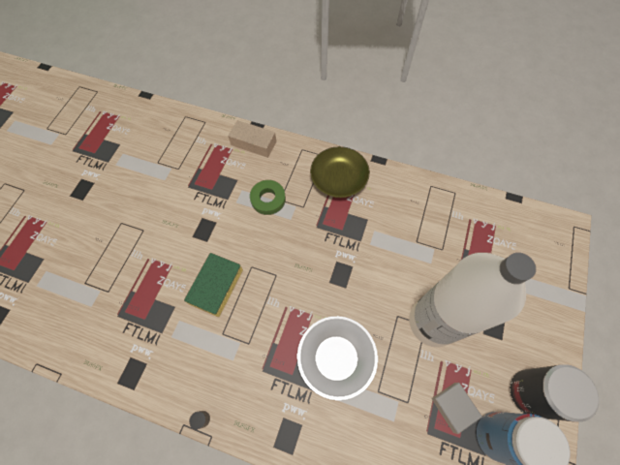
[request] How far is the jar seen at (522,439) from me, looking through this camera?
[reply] 48.2 cm.
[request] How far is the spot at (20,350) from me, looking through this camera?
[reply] 66.2 cm.
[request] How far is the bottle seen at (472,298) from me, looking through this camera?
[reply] 43.6 cm.
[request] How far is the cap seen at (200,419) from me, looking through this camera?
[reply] 58.6 cm.
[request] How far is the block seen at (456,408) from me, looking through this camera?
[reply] 59.3 cm.
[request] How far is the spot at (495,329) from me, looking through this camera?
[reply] 66.4 cm.
